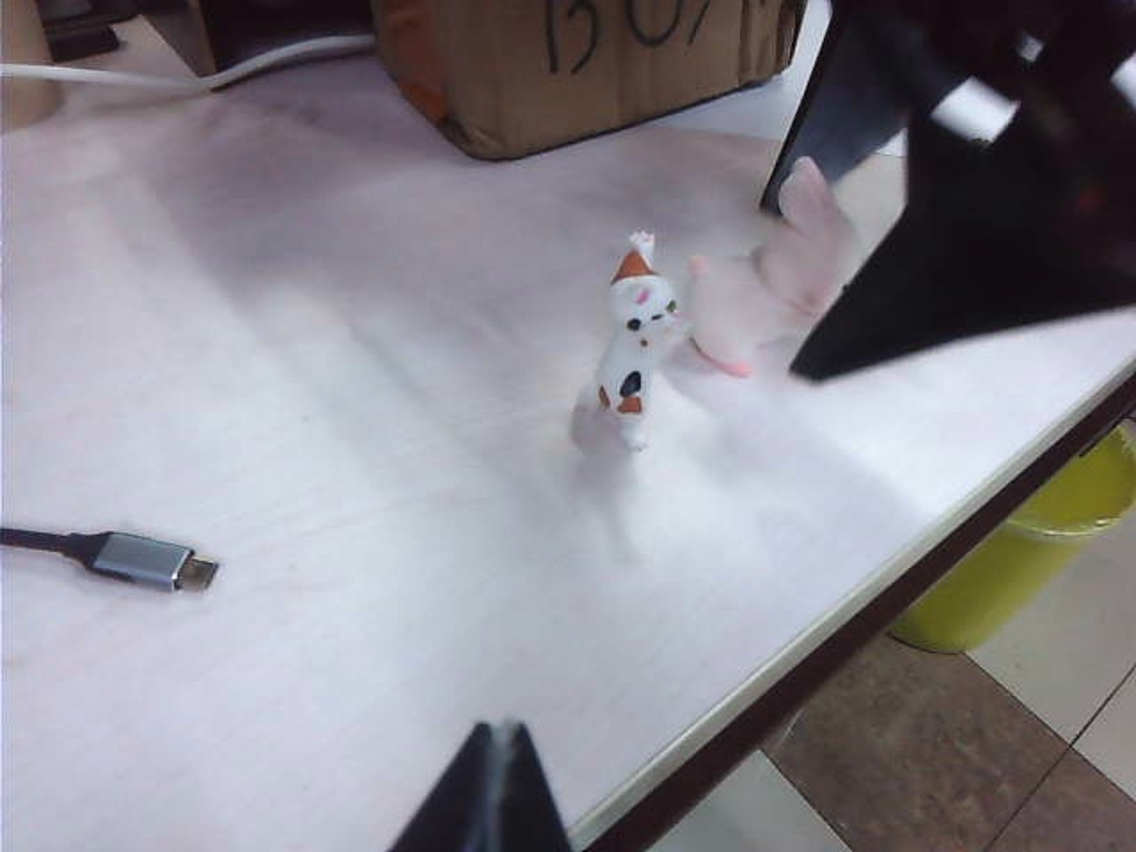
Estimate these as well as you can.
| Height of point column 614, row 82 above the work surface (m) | 0.024 |
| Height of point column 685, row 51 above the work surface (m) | 0.029 |
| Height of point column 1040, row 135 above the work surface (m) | 0.113 |
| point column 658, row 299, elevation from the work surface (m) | 0.048 |
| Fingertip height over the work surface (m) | 0.087 |
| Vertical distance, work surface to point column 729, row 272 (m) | 0.027 |
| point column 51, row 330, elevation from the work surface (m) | 0.000 |
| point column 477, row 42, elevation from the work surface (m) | 0.049 |
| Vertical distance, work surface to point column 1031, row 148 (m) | 0.112 |
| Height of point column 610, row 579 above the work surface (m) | 0.000 |
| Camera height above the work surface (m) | 0.183 |
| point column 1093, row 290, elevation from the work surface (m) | 0.084 |
